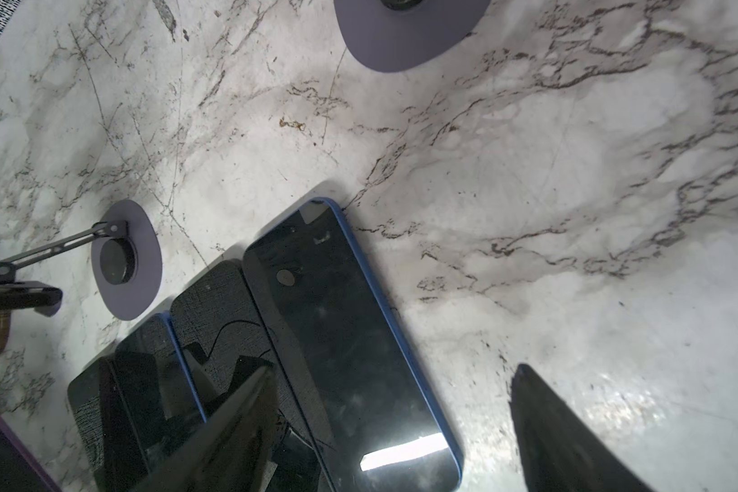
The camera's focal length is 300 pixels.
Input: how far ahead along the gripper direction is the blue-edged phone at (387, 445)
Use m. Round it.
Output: 0.02
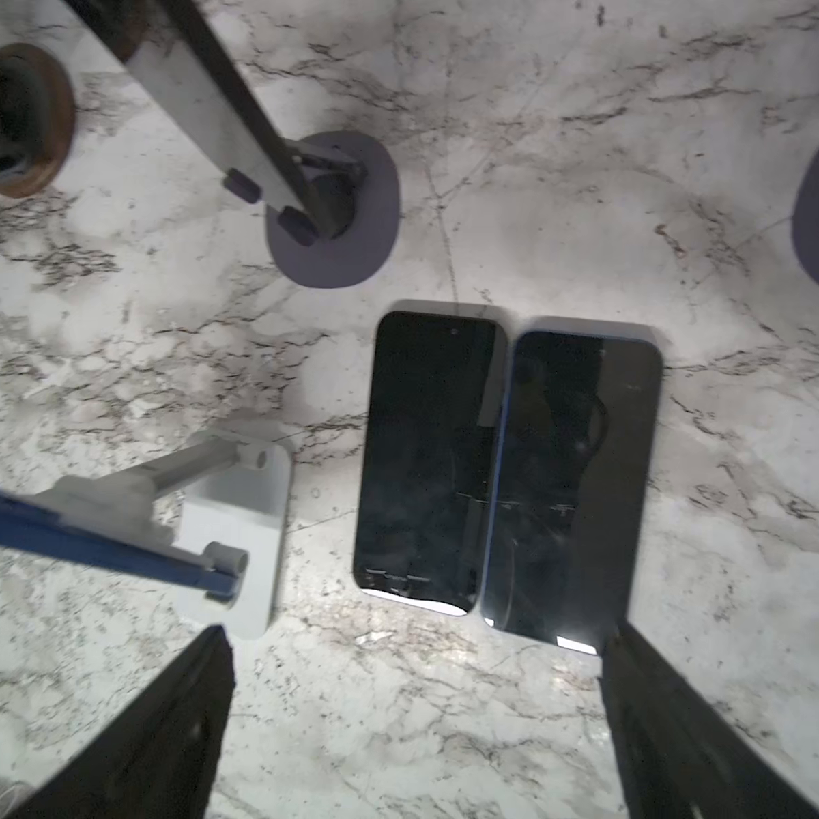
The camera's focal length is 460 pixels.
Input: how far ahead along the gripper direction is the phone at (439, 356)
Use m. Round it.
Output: 0.16
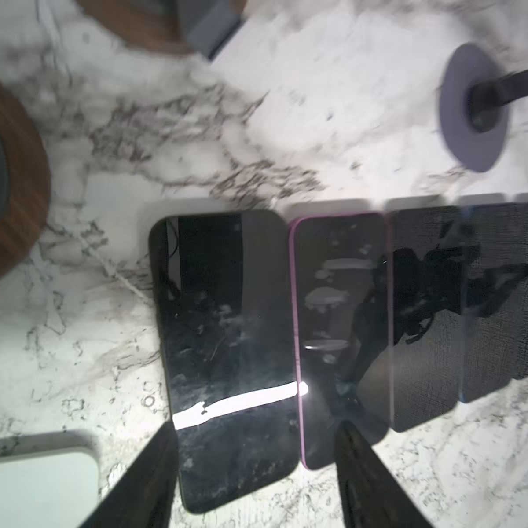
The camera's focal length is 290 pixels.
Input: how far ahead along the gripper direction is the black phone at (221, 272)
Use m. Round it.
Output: 0.07
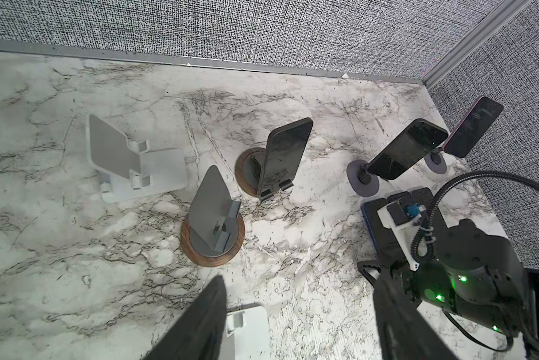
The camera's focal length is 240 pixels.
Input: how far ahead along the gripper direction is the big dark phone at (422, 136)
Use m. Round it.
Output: 0.31
